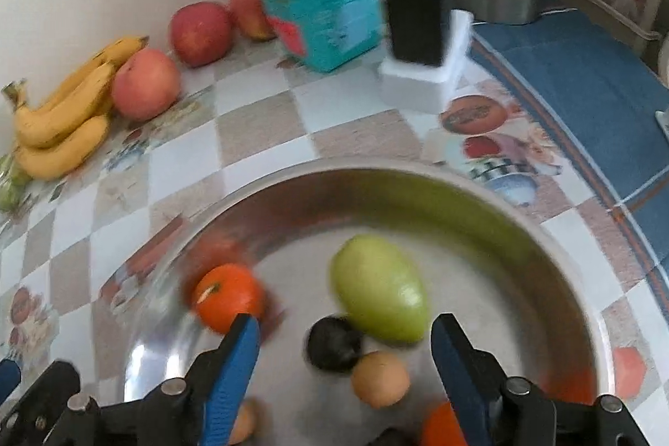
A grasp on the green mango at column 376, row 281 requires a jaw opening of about 36 mm.
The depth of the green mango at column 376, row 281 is 140 mm.
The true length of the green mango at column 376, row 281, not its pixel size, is 55 mm.
